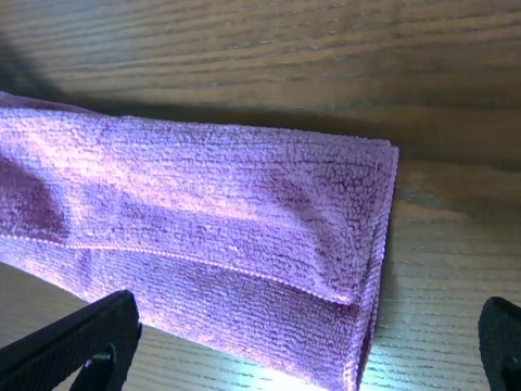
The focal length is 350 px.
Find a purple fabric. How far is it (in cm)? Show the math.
Pixel: (218, 217)
Edges: (156, 326), (181, 123)
Apparent span = √((181 − 156)² + (326 − 123)²) = 205 px
Real span ≈ 9.8 cm
Distance from the camera = focal length × real span / apparent span = 350 × 9.8 / 205 = 16.7 cm
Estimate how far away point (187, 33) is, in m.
0.204
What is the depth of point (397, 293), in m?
0.159
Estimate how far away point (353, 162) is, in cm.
14.0
